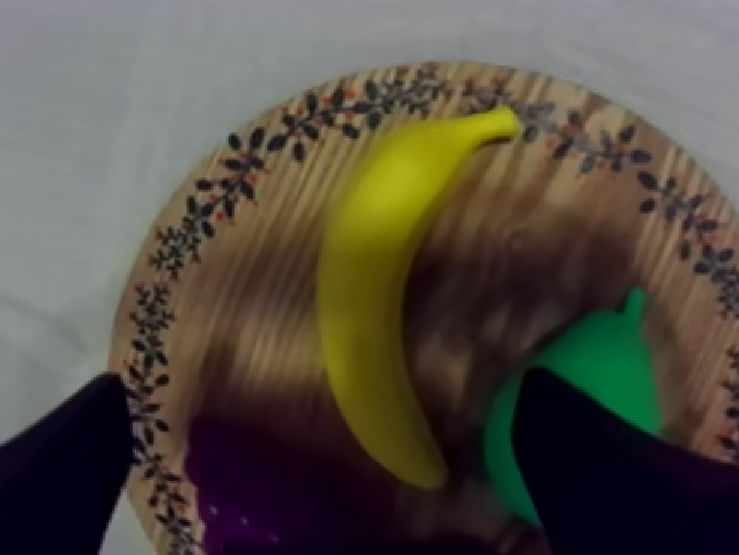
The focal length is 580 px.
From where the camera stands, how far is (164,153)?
10.48 inches

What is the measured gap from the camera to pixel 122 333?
262mm

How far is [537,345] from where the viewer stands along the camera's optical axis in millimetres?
244

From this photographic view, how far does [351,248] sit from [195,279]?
84mm

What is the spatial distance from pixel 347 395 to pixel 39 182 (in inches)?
8.09

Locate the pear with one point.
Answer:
(597,384)

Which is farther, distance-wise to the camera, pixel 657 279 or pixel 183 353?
pixel 183 353

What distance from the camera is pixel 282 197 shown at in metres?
0.251

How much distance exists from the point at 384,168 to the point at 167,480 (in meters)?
0.184

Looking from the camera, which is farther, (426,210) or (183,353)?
(183,353)

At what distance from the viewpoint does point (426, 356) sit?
25.3cm

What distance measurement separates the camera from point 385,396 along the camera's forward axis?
22.2 centimetres

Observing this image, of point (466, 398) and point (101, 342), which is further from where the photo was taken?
point (101, 342)

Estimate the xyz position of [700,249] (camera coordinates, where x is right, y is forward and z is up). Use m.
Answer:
(0.144, 0.222, 0.012)

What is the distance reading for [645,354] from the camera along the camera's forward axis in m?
0.215

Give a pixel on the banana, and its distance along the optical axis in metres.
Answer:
(375, 297), 0.219 metres

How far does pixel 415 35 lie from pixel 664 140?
119mm

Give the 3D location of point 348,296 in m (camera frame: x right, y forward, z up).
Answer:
(-0.008, 0.219, -0.007)

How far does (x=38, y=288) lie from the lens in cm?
28.1
